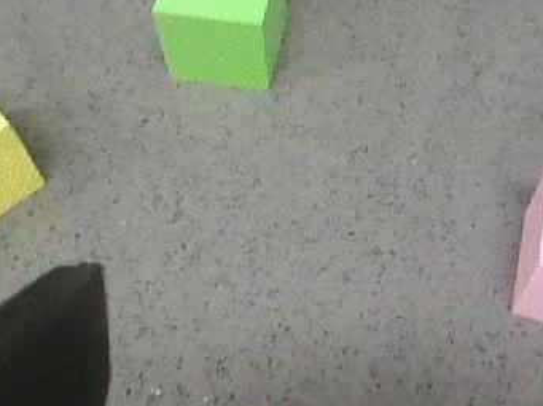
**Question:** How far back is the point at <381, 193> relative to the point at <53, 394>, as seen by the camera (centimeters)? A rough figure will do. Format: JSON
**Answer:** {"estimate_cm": 33}

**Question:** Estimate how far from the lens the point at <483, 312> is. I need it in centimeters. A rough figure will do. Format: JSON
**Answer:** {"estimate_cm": 39}

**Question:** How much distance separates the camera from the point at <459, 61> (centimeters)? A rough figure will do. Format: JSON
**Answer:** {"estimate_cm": 47}

